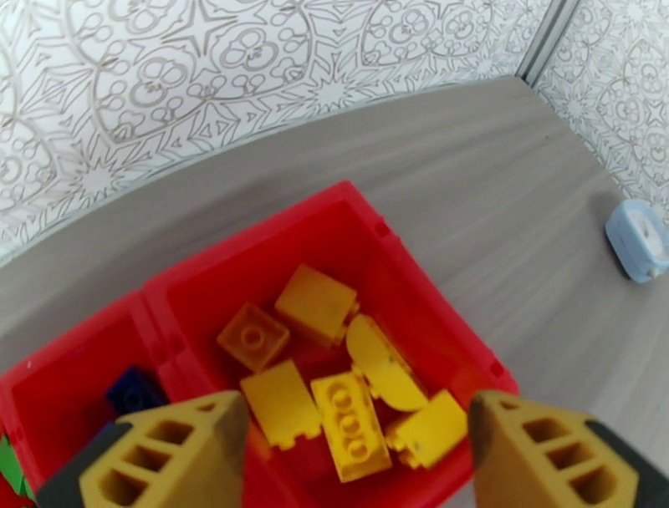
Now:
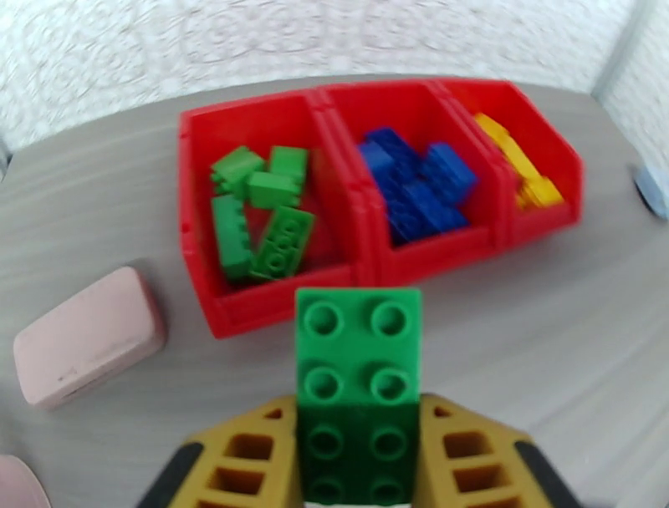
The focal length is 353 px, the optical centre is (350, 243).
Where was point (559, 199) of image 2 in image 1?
[460, 434]
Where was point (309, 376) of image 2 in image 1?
moved
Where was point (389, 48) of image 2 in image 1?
[153, 129]
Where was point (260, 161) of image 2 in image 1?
[18, 462]
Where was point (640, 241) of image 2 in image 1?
[612, 355]
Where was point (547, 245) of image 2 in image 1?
hidden
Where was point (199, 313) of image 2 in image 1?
out of view
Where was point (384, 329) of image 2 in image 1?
moved
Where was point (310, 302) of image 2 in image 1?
moved
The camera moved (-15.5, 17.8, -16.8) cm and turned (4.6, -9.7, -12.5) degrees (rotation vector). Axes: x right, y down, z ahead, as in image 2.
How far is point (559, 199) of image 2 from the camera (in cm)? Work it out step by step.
In image 1: (460, 434)
Lens distortion: too large to triangulate
Depth ≈ 31.4 cm
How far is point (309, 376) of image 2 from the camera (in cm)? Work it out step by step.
In image 1: it moved, so can't triangulate
Depth ≈ 8.0 cm
